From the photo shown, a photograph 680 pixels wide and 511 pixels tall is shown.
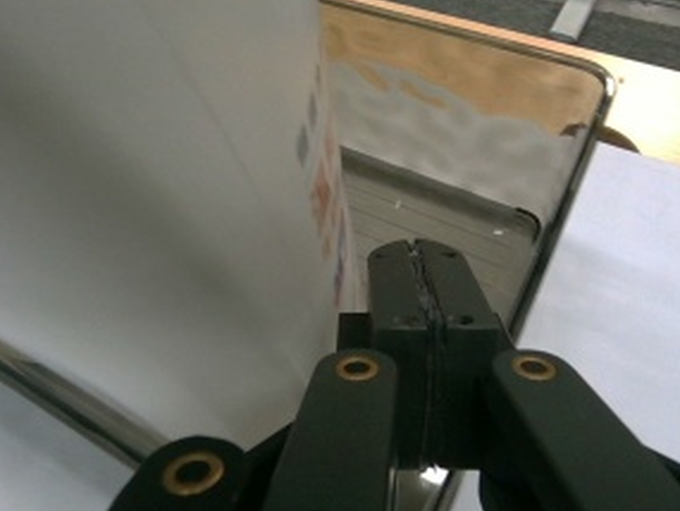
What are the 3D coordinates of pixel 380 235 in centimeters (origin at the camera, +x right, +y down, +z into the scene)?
(1.7, -0.8, 21.6)

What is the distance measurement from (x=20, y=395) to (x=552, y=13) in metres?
1.436

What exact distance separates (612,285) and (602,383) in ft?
0.132

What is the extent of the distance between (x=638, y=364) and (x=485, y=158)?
0.308ft

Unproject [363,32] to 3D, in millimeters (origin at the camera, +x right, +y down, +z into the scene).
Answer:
(9, -80, 185)

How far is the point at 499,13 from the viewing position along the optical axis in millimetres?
1310

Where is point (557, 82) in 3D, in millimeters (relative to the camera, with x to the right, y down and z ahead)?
(71, -56, 164)

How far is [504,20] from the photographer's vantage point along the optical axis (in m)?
1.292

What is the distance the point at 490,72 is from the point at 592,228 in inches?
3.19

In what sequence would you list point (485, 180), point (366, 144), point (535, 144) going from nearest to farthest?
1. point (535, 144)
2. point (485, 180)
3. point (366, 144)

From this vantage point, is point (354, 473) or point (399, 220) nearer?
point (354, 473)

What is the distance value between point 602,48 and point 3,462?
138.6 cm

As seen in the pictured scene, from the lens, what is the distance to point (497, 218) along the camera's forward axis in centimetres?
21.3

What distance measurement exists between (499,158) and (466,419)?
0.143 meters

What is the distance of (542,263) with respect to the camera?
98mm

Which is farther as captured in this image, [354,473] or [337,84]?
[337,84]

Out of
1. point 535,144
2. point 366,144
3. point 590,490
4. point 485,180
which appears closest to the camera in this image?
point 590,490

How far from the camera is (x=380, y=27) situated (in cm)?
18.0

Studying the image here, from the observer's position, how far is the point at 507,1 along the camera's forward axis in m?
1.330

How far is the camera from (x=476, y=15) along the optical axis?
4.307ft

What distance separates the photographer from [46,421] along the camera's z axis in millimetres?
189

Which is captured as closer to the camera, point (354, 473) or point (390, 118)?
point (354, 473)

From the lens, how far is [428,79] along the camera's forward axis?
18.8cm
